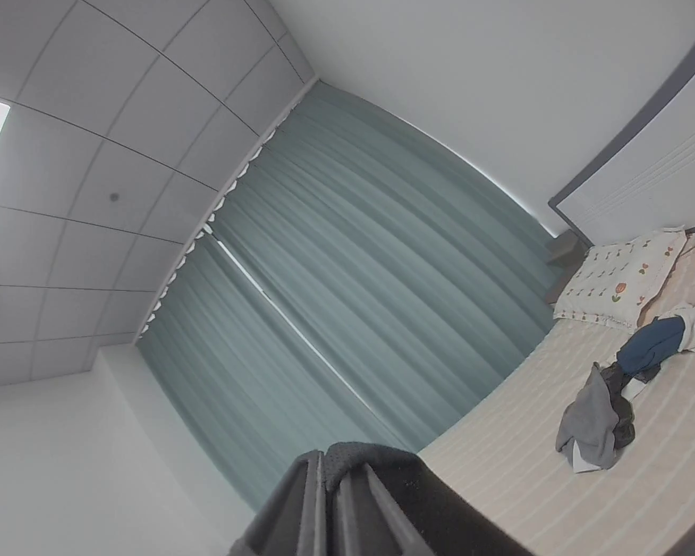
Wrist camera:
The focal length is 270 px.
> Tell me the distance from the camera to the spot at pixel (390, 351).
1.80 m.
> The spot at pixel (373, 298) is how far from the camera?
1.87 m.
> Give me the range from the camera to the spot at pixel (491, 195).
1.75 m.
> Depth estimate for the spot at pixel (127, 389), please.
2.03 m.
